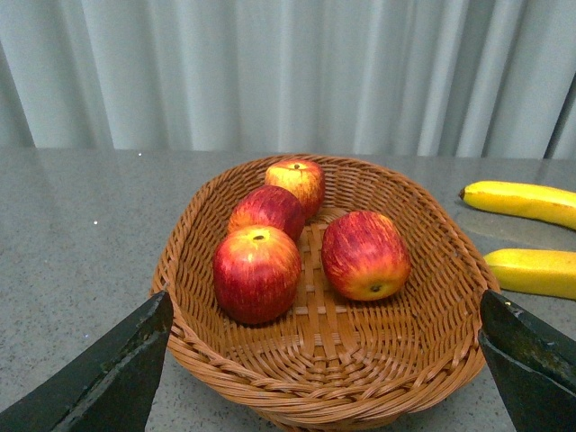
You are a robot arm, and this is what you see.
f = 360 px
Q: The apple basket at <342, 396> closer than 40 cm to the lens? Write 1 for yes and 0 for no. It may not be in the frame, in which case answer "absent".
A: 1
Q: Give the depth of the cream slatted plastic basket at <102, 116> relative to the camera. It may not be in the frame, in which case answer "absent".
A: absent
